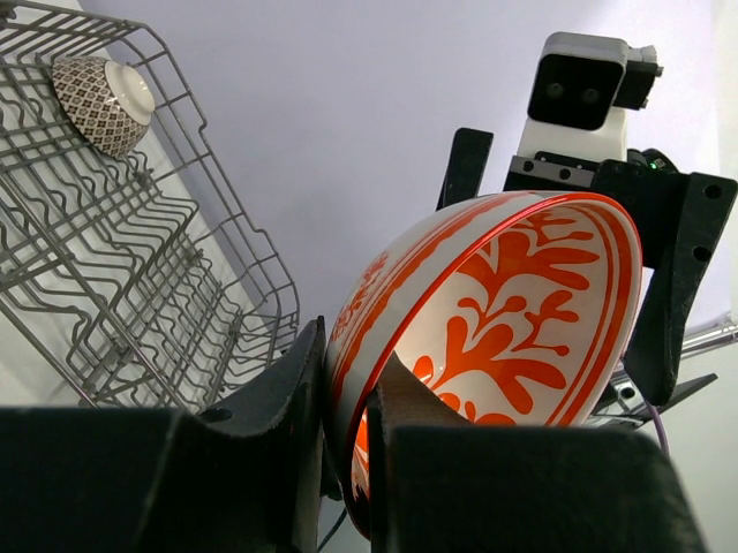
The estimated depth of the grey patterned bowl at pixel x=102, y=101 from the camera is 47.9cm.
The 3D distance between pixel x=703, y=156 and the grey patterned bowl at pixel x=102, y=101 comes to 92.1cm.
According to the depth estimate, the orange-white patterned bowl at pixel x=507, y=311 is 16.2cm from the camera.
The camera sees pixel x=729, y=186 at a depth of 20.6cm.
